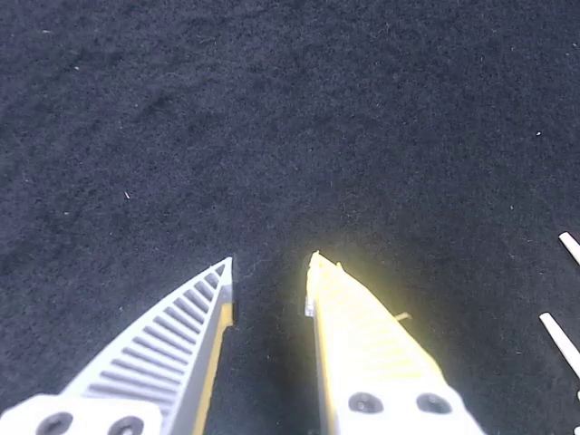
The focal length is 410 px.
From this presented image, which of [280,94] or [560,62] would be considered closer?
[280,94]

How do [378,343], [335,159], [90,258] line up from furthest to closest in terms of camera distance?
[335,159]
[90,258]
[378,343]

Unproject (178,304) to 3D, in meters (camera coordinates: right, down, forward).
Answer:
(-0.026, 0.024, 0.107)

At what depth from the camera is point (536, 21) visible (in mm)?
201

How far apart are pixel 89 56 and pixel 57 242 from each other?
7.3 centimetres

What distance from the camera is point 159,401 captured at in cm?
7.6

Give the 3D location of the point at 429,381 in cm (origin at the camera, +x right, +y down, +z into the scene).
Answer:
(2.9, 3.3, 8.0)

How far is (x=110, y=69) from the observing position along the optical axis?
0.533 ft

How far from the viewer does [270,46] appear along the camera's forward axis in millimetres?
175

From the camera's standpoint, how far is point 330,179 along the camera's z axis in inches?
6.69

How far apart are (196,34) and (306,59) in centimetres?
4.7

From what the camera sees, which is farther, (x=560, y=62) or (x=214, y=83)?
(x=560, y=62)

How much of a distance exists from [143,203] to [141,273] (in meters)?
0.03

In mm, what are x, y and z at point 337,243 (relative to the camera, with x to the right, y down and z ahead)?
(23, 13, 166)

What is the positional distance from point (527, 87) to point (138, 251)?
0.617 feet

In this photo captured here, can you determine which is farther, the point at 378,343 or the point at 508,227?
the point at 508,227

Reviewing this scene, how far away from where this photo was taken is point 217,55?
17.1 cm

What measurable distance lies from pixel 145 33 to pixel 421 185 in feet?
0.43

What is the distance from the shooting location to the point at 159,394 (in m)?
0.08

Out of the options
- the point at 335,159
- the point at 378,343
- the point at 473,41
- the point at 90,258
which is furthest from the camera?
the point at 473,41

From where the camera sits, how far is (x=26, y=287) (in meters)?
0.14

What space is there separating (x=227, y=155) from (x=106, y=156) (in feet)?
0.15

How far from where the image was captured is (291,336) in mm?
156
